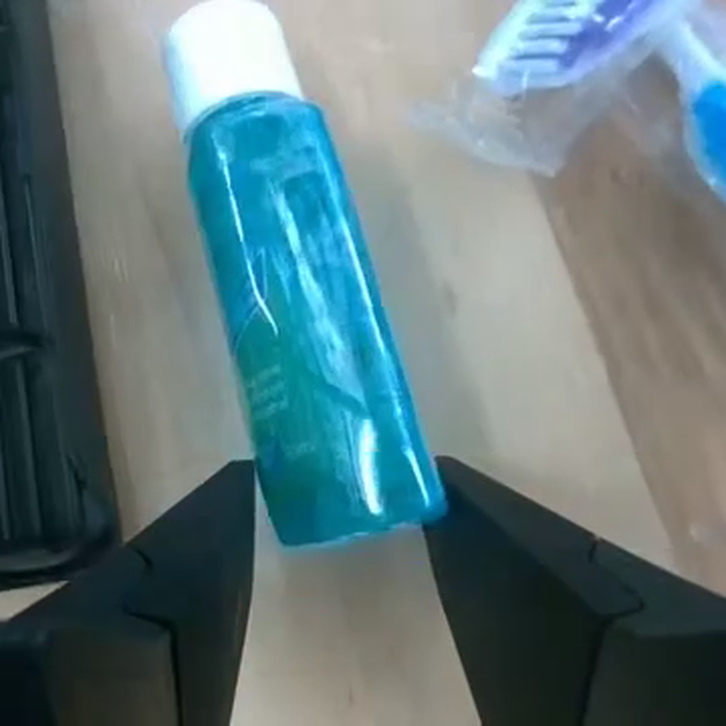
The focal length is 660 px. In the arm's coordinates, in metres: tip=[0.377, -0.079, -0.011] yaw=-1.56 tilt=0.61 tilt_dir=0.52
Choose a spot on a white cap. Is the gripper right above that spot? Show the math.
White cap: at (230, 53)
Spot straight below the gripper: (349, 483)
Offset right in the image ≈ -0.011 m
Offset up in the image ≈ 0.065 m
Image right, in the arm's axes = (cos(yaw), sin(yaw)) = (cos(-1.56), sin(-1.56)) = (0.011, -1.000)
Image up, in the arm's axes = (-sin(yaw), cos(yaw)) = (1.000, 0.011)
Move = offset right × image right + offset up × image up = -0.011 × (0.011, -1.000) + 0.065 × (1.000, 0.011) = (0.065, 0.012) m
New position = tip + move = (0.377, -0.079) + (0.065, 0.012) = (0.442, -0.067) m
Distance to move = √(0.065² + 0.012²) = 0.066 m
Lined up (within 0.02 m)? 0.066 ≥ 0.02, so no
